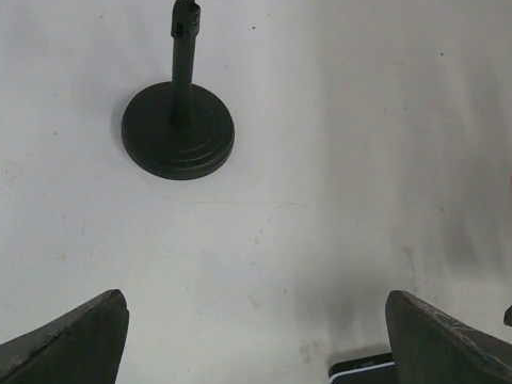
How far off are the gripper fingertips from the matte black stand at pixel column 175, row 124, in metres? Digits only.
Answer:
0.337
